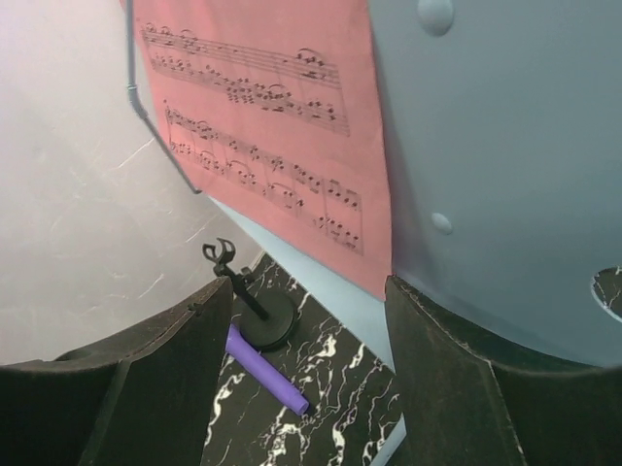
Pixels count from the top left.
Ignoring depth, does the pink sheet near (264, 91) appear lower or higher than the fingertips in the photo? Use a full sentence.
The pink sheet near (264, 91) is higher in the photo.
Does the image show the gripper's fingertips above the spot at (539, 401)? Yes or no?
Yes.
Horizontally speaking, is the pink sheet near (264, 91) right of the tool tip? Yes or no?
No
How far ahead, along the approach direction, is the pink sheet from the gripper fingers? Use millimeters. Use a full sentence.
Looking down the gripper's axis, the fingertips are behind the pink sheet by 57 mm.
